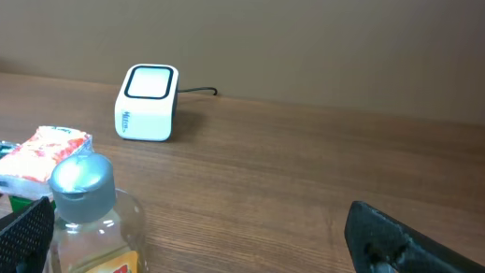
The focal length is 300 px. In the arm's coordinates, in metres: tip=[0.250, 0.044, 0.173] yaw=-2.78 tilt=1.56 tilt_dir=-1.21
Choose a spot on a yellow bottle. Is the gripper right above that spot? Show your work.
Yellow bottle: pixel (97, 241)
Where the gripper would land: below the image
Offset right in the image ≈ -0.054 m
Offset up in the image ≈ 0.045 m
Image right, in the arm's axes = (cos(yaw), sin(yaw)) = (cos(-2.78), sin(-2.78)) = (-0.935, -0.354)
Image up, in the arm's axes = (-sin(yaw), cos(yaw)) = (0.354, -0.935)
Move = offset right * image right + offset up * image up = -0.054 * (-0.935, -0.354) + 0.045 * (0.354, -0.935) = (0.066, -0.023) m
New position = tip + move = (0.250, 0.044) + (0.066, -0.023) = (0.316, 0.021) m
Length of the move = sqrt(0.066^2 + (-0.023)^2) = 0.070 m
Lined up (within 0.02 m)? 0.070 >= 0.02, so no
